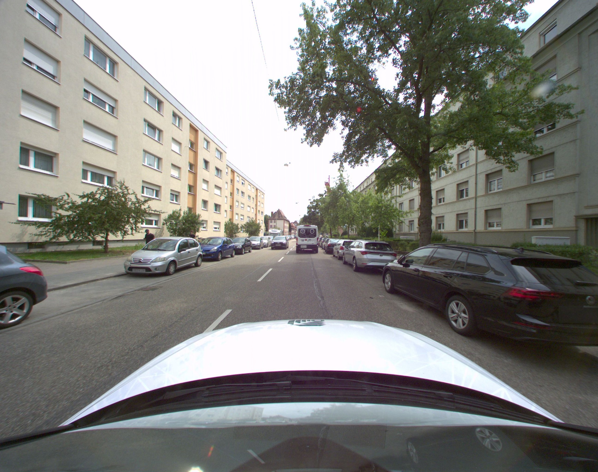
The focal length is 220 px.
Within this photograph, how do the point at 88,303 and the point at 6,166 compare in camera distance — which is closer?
the point at 88,303

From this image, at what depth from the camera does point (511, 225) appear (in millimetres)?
16675

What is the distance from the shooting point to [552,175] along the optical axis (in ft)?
47.4

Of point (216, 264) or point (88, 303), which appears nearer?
point (88, 303)

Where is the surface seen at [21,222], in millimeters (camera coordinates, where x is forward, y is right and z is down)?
(11918, -14985, -634)

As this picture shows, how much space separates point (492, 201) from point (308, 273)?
18.5 meters

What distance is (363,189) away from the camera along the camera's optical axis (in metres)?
61.0

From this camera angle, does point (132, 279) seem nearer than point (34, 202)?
Yes

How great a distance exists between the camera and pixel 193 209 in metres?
28.8

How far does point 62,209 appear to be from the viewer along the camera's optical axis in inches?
508

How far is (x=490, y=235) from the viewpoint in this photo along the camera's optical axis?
730 inches

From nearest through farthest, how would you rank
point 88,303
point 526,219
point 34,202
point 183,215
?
point 88,303 < point 34,202 < point 526,219 < point 183,215

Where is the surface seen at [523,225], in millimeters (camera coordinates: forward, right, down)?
(15837, 15559, -632)

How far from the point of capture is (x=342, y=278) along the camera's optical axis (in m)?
8.18

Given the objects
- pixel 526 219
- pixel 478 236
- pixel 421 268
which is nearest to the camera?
pixel 421 268

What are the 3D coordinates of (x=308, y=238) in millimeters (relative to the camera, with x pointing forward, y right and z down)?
(19065, 467, 321)

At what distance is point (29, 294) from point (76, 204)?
12.0 metres

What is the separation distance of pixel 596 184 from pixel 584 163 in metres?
1.35

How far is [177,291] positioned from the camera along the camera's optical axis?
6.35 meters

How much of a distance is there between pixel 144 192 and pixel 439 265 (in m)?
24.0

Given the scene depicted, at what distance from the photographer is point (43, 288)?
439cm

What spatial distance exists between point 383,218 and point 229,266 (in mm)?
17190

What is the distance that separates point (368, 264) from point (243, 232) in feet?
145
